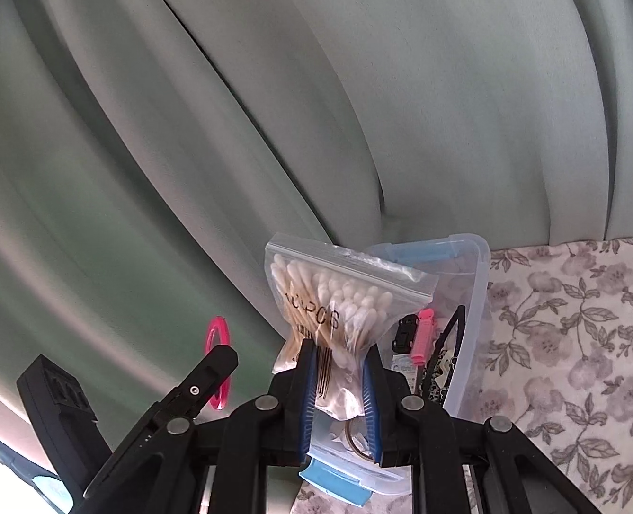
> Camera distance of the spot at column 237, row 107 in m? Digits only.
0.363
> What's the distance to the spot at column 269, row 218 from the camera position in m? Digits only.
0.420
> Seen from the camera, which is farther off, the spot at column 465, row 352 or the spot at column 150, row 188?
spot at column 150, row 188
> How far away does the spot at column 520, row 265 sit from the point where this was shot in m? Digits only.
0.413
> hey which is further back, the spot at column 553, row 90 or the spot at column 438, row 124
spot at column 438, row 124
